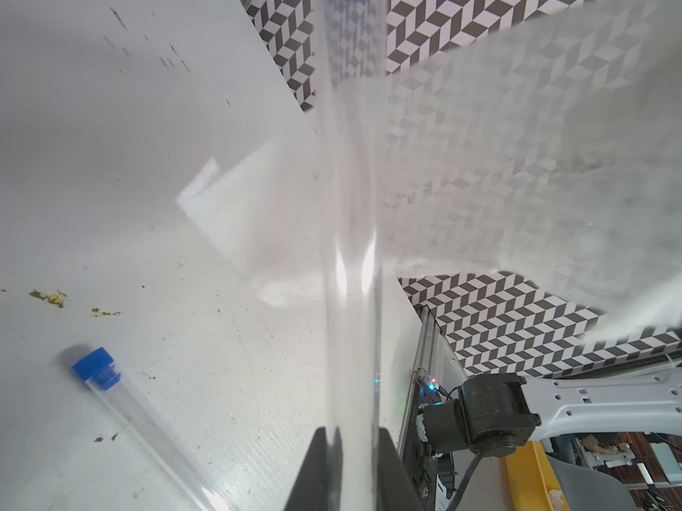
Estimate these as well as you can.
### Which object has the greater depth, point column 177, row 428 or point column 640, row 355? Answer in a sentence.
Point column 640, row 355 is the more distant one.

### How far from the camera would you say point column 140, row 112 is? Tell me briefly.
Maybe 259 mm.

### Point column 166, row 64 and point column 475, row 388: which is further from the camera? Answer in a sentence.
That would be point column 475, row 388.

